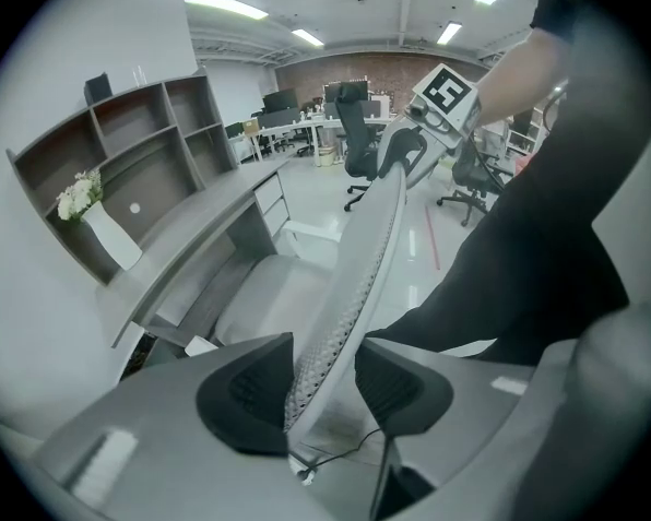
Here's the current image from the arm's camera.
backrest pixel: (366, 264)
